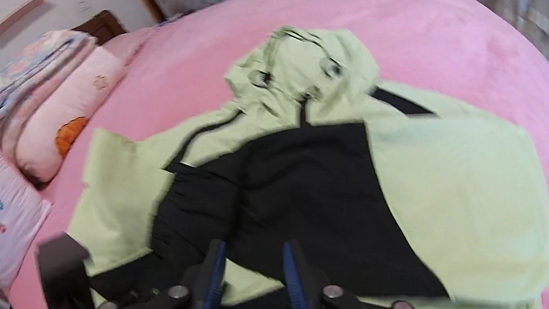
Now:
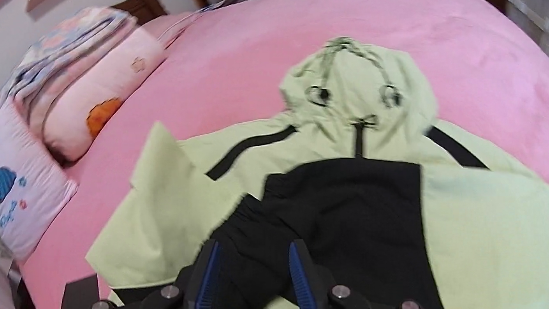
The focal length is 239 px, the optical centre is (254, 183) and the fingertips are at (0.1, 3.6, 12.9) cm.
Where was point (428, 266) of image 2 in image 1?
[389, 215]
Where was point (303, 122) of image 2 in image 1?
[248, 105]
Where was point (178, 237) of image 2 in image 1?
[132, 217]
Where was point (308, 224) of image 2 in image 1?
[260, 192]
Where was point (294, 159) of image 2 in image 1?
[241, 137]
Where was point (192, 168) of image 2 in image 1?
[134, 158]
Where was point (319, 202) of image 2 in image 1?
[267, 170]
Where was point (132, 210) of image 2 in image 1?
[89, 205]
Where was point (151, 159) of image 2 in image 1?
[97, 157]
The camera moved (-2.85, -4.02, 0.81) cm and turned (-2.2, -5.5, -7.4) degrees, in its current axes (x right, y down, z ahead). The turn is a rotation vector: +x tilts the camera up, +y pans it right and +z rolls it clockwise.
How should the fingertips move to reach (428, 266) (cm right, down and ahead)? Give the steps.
Same point in image 1: (389, 215)
Lens distortion: too large to triangulate
Estimated depth ≈ 17.2 cm
Right of the camera ≈ 16.4 cm
Down from the camera ≈ 7.8 cm
From the fingertips = (right, down, depth) - fingertips = (16.4, 7.8, 17.2) - (0.1, 3.6, 12.9) = (16.3, 4.2, 4.3) cm
Would the fingertips close on that exact spot? no
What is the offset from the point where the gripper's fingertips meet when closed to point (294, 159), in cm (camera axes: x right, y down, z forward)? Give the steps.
Same point in image 1: (241, 137)
Lens distortion: small
Without the rotation = (241, 137) rotated by (2.2, 5.5, 7.4) degrees = (271, 128)
Disparity in y = 128 - 159 = -31 px
Pixels from centre = 128 - 183 = -55 px
Depth = (focal length * move down - pixels from centre * move ahead) / disparity = (239 * (-4.02) - (-55) * 0.81) / (-31) = (-960.78 - (-44.55)) / (-31) = -916.23 / (-31) = 29.6 cm
Right of the camera = (x - centre x) * depth / focal length = (294 - 254) * 29.6 / 239 = 5.0 cm
Down from the camera = (y - centre y) * depth / focal length = (159 - 183) * 29.6 / 239 = -3.0 cm
From the fingertips = (right, down, depth) - fingertips = (5.0, -3.0, 29.6) - (0.1, 3.6, 12.9) = (4.9, -6.6, 16.7) cm
Would the fingertips close on that exact spot? no
